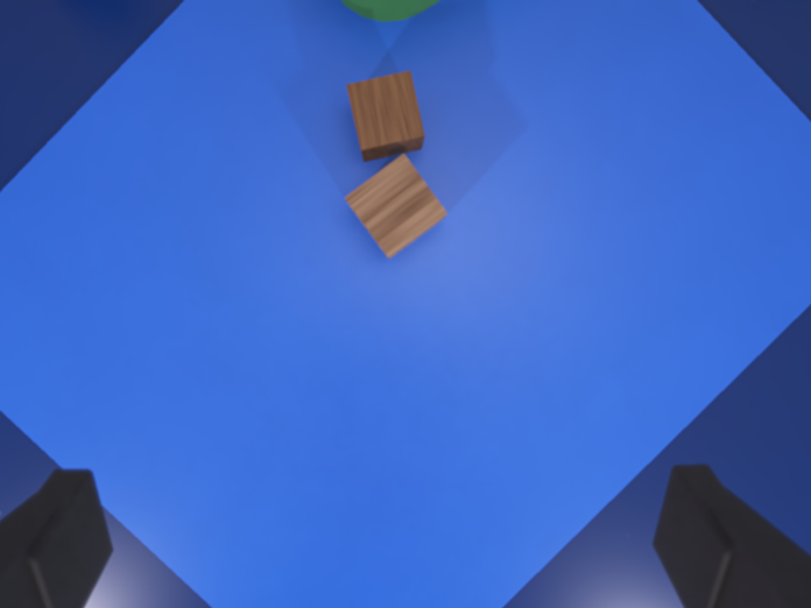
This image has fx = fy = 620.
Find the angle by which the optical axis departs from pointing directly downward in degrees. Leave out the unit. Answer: 3
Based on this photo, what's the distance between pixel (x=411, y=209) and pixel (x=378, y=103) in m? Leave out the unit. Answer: 0.053
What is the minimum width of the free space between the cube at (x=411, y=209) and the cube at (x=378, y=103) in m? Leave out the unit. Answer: 0.006
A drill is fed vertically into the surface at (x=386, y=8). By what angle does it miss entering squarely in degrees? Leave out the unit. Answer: 90
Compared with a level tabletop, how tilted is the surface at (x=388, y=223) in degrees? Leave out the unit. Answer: 0
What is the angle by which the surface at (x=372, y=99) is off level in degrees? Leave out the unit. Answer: 0
